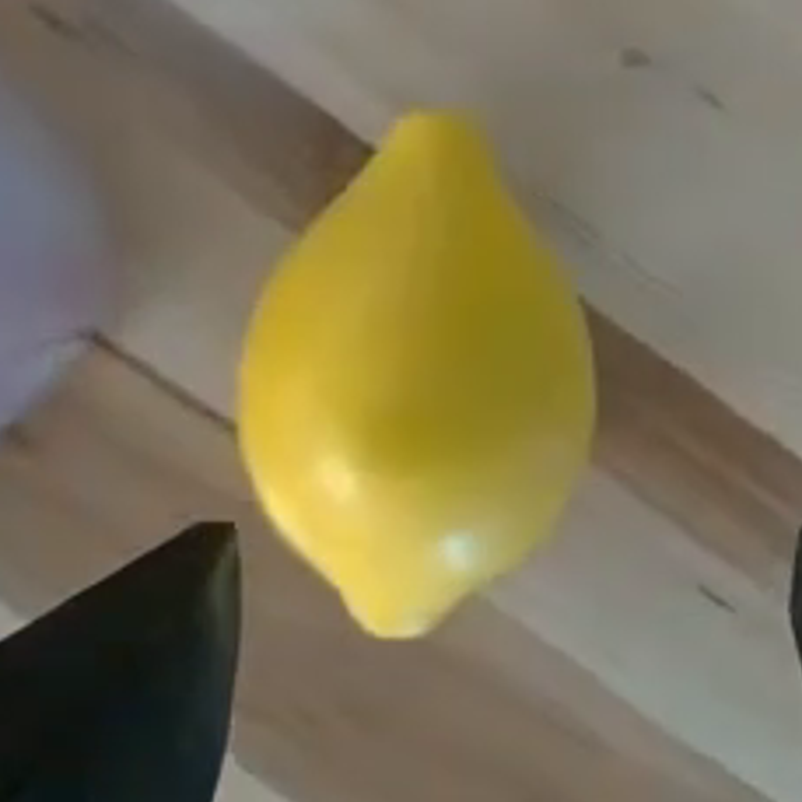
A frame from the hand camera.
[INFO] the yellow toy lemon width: 44 mm
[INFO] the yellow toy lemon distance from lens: 123 mm
